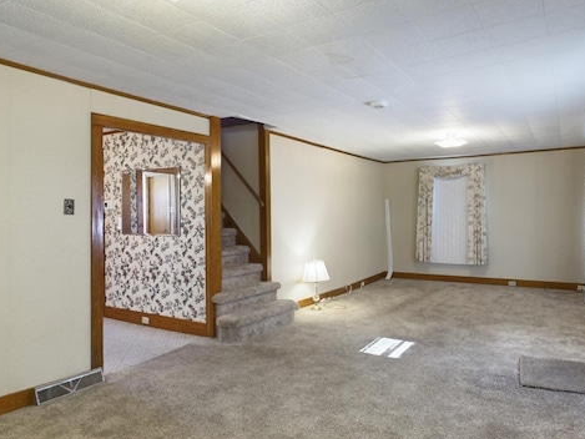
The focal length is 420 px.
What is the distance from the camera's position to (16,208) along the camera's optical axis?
3143mm

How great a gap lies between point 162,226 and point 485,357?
390 cm

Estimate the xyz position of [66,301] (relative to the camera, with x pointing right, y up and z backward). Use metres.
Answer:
(-1.74, -0.63, -3.45)

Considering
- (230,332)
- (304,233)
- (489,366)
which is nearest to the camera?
(489,366)

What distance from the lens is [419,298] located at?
6512mm

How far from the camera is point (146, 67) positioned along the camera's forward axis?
3.12 metres

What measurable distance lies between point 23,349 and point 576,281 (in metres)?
7.58

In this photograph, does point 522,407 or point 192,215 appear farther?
point 192,215

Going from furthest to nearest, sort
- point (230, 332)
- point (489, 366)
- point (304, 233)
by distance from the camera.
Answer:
point (304, 233) > point (230, 332) > point (489, 366)

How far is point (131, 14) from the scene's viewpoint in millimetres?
2281

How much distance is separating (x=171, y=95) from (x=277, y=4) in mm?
1990

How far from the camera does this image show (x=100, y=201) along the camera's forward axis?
11.9ft

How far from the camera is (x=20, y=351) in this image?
3.18 m

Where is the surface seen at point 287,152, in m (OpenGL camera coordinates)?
(-0.06, 0.95, -5.87)

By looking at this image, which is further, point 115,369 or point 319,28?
point 115,369

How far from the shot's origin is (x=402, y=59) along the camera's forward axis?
284cm

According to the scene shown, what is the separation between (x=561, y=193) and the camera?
684cm

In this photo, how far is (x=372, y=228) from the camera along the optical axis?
8.20 m

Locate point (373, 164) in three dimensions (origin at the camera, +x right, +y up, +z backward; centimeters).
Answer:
(165, 113, -831)

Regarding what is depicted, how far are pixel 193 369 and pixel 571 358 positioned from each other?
3375 millimetres

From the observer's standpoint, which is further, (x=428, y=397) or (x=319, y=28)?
(x=428, y=397)

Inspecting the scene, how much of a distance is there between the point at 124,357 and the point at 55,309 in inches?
42.5

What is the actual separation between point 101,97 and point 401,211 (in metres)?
6.31
